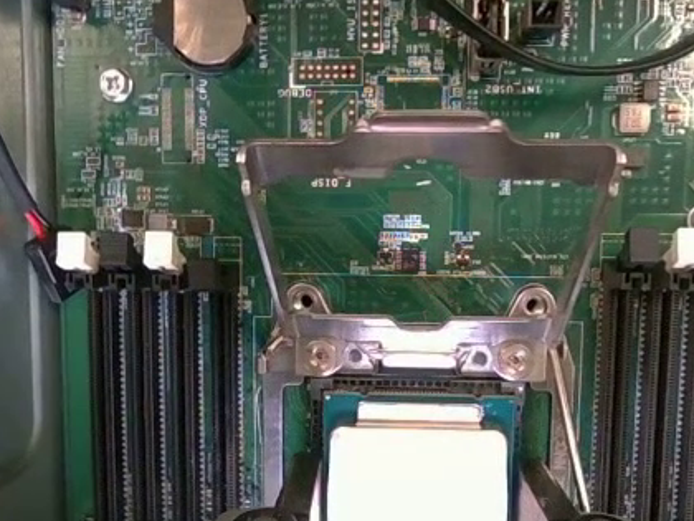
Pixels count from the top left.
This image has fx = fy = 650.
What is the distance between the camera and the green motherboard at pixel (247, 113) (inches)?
6.4 in
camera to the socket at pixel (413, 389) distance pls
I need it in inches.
6.1 in
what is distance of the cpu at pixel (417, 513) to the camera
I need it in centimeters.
14.3 cm
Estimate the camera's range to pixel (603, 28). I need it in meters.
0.154 m
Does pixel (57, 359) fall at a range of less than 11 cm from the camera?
nope
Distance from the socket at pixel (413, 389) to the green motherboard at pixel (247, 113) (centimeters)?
7.9 cm
